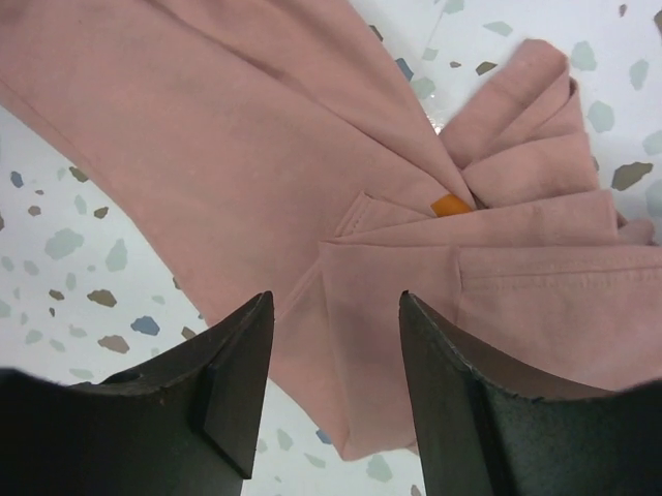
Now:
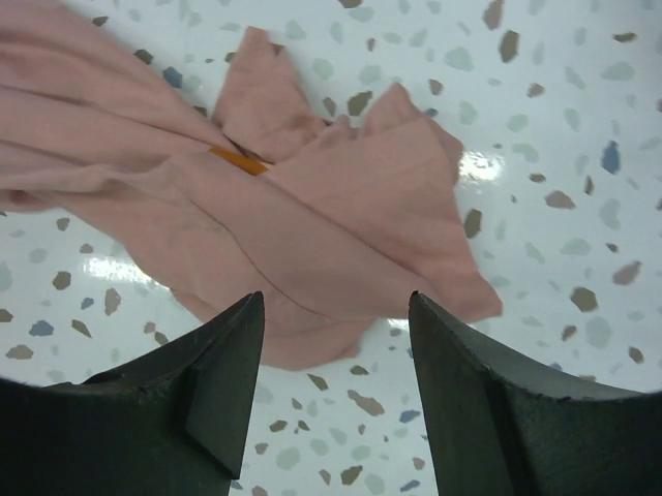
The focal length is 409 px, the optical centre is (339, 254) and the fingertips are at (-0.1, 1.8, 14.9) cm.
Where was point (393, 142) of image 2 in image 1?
out of view
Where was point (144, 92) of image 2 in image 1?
[367, 86]
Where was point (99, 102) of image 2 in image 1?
[305, 83]
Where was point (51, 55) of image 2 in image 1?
[259, 4]
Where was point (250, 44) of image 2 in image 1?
[533, 66]
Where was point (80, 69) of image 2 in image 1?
[291, 32]
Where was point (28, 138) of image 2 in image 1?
[209, 108]
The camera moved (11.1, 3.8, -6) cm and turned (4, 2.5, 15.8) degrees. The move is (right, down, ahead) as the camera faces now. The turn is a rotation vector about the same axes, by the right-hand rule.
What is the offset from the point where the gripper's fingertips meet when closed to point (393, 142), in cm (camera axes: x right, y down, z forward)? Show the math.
In image 1: out of view, so can't triangulate
Estimated depth ~ 23.4 cm
Right of the camera = (x - centre x) * depth / focal length = (393 - 339) * 23.4 / 409 = 3.1 cm
Down from the camera = (y - centre y) * depth / focal length = (142 - 254) * 23.4 / 409 = -6.4 cm
Offset = (right, down, depth) - fingertips = (3.1, -6.4, 23.4) - (-0.1, 1.8, 14.9) = (3.2, -8.2, 8.5) cm
Is that point where the fingertips would close? no
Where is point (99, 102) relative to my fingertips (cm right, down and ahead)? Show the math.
In image 1: (305, 83)
Lens distortion: small
Corrected for the turn = (305, 83) rotated by (-4, -2.5, -15.8) degrees = (248, 132)
Parallax in x = 248 - 99 = 149 px
Pixels from centre = 248 - 339 = -91 px
Depth = (focal length * move right - pixels from centre * move ahead) / parallax = (409 * 11.1 - (-91) * (-6)) / 149 = (4539.9 - 546) / 149 = 3993.9 / 149 = 26.8 cm
Right of the camera ~ -16.0 cm
Down from the camera ~ -10.1 cm
Offset = (right, down, depth) - fingertips = (-16.0, -10.1, 26.8) - (-0.1, 1.8, 14.9) = (-15.9, -11.9, 11.9) cm
Is that point where the fingertips would close? no
